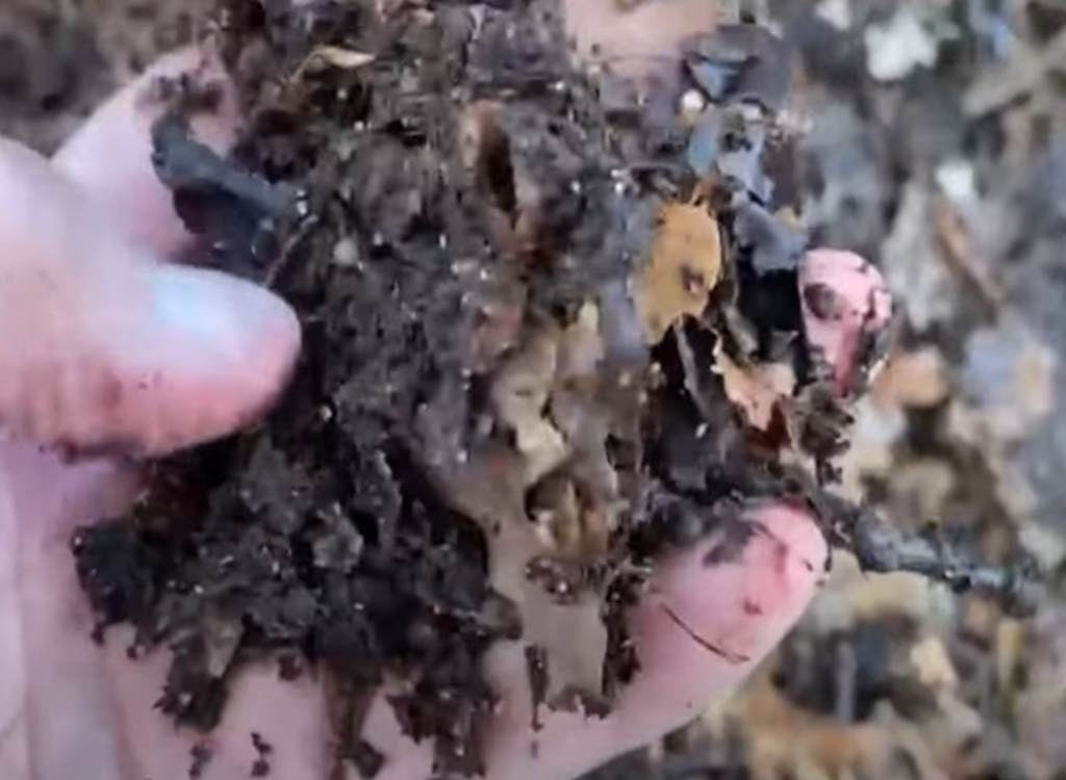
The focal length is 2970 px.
How much farther from the camera is the point at (65, 10) than the dark twig on hand at pixel (925, 554)?
(1) 2.6 inches
(2) 1.2 inches
1

does the point at (811, 659) sit closer to the lens than the yellow leaf fragment at pixel (678, 268) does
(1) Yes
(2) No
2

Let me know the depth of the point at (434, 493).
(1) 3.9 inches
(2) 12.0 inches
(3) 21.1 inches
(4) 6.9 inches
2

Determine the distance from the dark twig on hand at pixel (925, 554) to the yellow leaf fragment at pixel (678, 268).
(1) 0.8 inches
(2) 1.7 inches
(3) 1.2 inches
(4) 2.5 inches
4

From the camera, how far is the point at (634, 287)?
(1) 11.9 inches
(2) 8.3 inches
1

Straight-line distance, the point at (65, 10) to the point at (634, 287)?
(1) 9.9 inches
(2) 3.2 inches
(3) 17.4 inches
(4) 5.6 inches
4

What's the as-the-crow-flies distance from the point at (434, 493) to the point at (811, 659)?
(1) 9.4 inches
(2) 5.0 inches
2

